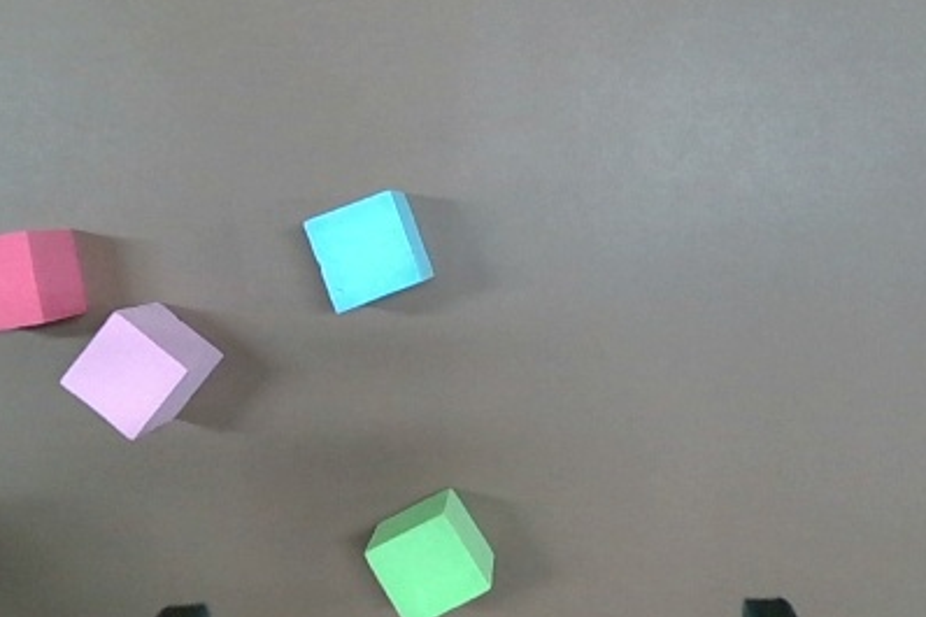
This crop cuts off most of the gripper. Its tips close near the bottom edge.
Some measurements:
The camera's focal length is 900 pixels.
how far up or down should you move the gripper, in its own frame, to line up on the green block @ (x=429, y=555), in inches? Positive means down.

6.2

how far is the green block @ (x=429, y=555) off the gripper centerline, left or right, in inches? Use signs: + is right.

-2.2

